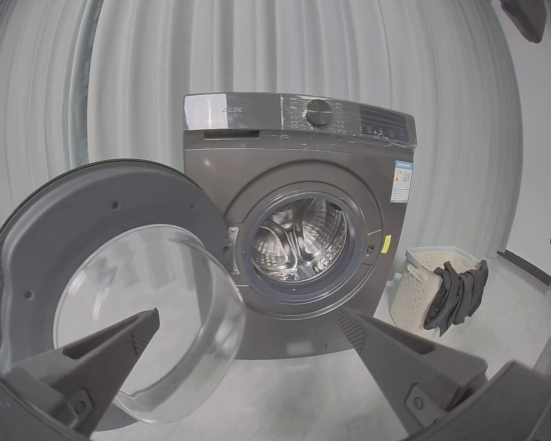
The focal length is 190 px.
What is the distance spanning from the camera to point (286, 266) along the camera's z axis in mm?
606

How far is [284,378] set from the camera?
568 millimetres

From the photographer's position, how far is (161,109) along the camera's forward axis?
66.9 cm

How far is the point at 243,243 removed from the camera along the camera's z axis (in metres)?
0.471

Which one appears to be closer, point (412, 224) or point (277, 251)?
point (277, 251)

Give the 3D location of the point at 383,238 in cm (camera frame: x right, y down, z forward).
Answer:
(30.9, 5.2, 52.4)

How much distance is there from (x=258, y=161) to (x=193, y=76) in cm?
67.7

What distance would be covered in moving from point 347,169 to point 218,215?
32.0 centimetres

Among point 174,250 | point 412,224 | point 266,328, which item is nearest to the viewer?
point 174,250

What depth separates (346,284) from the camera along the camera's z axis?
1.834 feet

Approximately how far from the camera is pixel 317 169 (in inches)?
17.39

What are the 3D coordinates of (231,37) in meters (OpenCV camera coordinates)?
(-0.172, -0.863, 0.666)

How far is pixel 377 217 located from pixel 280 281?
341 millimetres

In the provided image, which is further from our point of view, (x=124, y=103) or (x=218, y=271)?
(x=124, y=103)

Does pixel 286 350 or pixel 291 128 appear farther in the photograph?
pixel 286 350

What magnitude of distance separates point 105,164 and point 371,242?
60.5 centimetres

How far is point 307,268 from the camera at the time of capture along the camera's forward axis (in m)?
0.613

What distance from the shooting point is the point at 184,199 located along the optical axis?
0.270 m

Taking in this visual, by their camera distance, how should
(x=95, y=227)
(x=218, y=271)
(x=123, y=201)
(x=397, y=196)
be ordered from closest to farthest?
(x=95, y=227) < (x=123, y=201) < (x=218, y=271) < (x=397, y=196)

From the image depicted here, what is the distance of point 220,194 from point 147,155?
23.68 inches

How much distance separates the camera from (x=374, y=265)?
55.1cm

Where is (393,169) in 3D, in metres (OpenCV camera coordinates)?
(0.312, -0.129, 0.463)

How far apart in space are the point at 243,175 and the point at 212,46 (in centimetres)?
71.9
